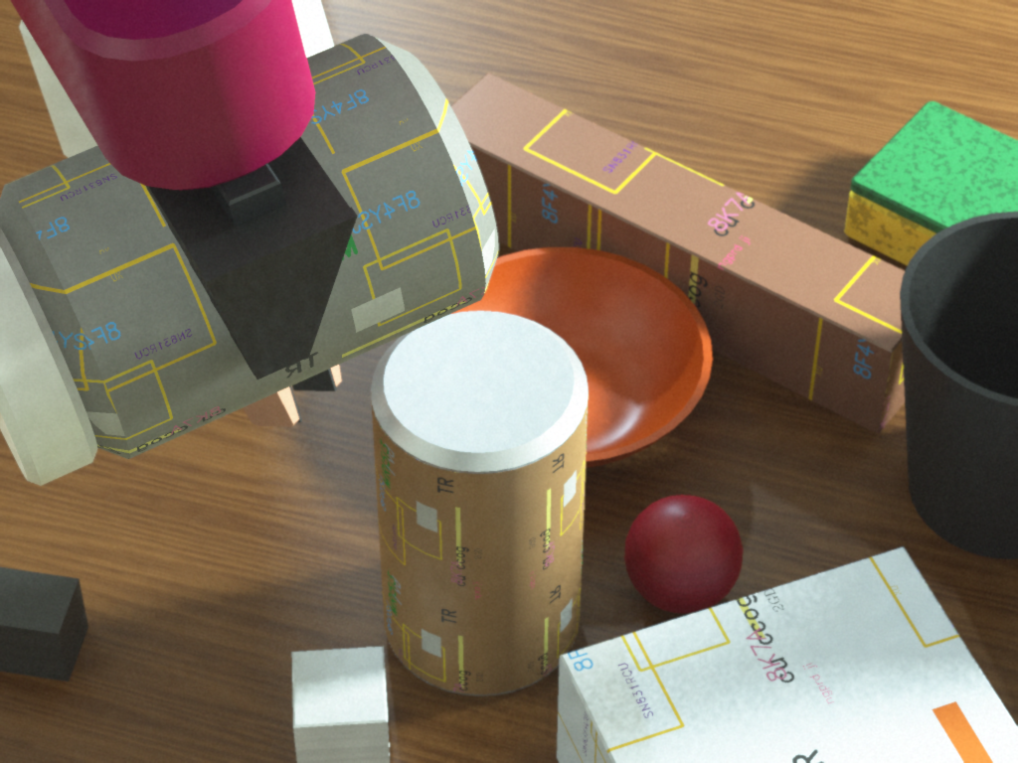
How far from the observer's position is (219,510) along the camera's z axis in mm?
897

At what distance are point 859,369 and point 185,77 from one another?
1.702 ft

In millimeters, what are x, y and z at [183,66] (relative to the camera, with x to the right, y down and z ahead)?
(-53, -52, 417)

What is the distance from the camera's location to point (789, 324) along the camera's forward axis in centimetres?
91.2

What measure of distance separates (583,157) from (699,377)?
0.342 feet

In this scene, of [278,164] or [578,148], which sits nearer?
[278,164]

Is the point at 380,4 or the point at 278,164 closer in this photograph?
the point at 278,164

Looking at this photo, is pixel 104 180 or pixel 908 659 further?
pixel 908 659

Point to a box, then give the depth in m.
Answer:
(701, 243), 0.924 m

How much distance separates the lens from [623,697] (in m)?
0.774

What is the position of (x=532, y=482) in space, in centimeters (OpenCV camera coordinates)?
(0.7, 3.0, 76.4)

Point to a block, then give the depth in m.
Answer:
(340, 705), 0.805 m

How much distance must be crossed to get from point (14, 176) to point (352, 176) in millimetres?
545

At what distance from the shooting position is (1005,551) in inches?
34.59

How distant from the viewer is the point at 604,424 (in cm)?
91.9

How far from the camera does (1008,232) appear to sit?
34.16 inches

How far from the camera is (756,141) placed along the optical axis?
3.368 feet

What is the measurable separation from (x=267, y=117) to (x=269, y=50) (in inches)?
0.50

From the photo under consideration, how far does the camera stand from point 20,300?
0.483 metres
